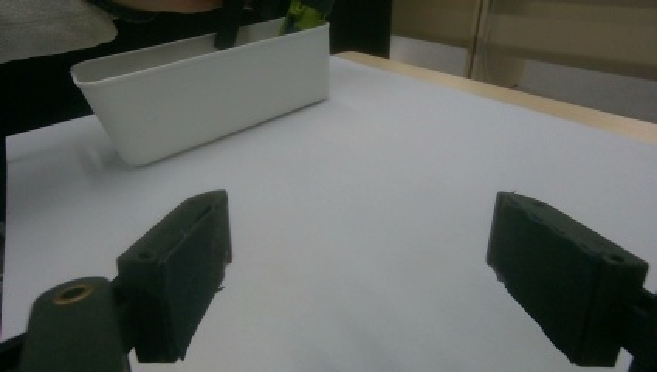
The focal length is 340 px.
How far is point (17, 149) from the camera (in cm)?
41.2
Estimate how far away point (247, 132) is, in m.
0.402
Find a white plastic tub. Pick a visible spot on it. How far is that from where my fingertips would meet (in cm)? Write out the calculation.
Where the fingertips would meet: pixel (354, 205), depth ≈ 11.2 cm
White plastic tub: pixel (208, 86), depth ≈ 35.0 cm
Forward = object depth - fingertip depth = 35.0 - 11.2 = 23.8 cm
Right of the fingertips ≈ -13.3 cm
Down from the fingertips ≈ -11.0 cm
Distance = √(forward² + right² + down²) = √(23.8² + (-13.3)² + (-11.0)²) = 29.4 cm
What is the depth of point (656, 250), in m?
0.217
